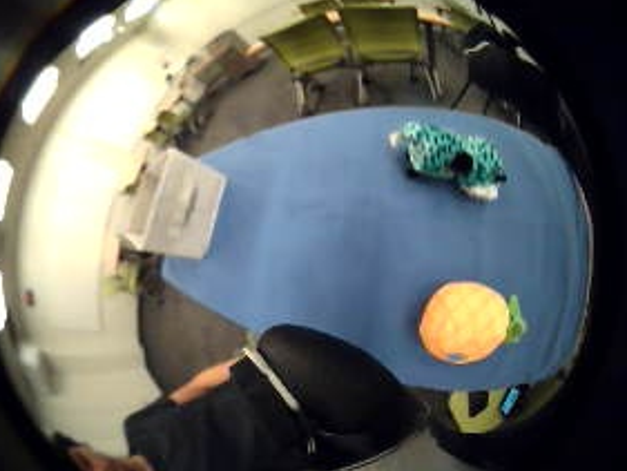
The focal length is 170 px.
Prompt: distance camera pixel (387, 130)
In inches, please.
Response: 10.6 inches

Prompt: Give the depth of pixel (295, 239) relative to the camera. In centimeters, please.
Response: 28.8 centimeters

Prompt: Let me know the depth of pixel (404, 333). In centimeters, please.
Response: 20.0 centimeters

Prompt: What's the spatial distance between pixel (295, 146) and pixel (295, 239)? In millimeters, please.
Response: 196 millimeters

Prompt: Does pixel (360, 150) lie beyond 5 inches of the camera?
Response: Yes

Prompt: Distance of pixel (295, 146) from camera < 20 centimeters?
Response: No

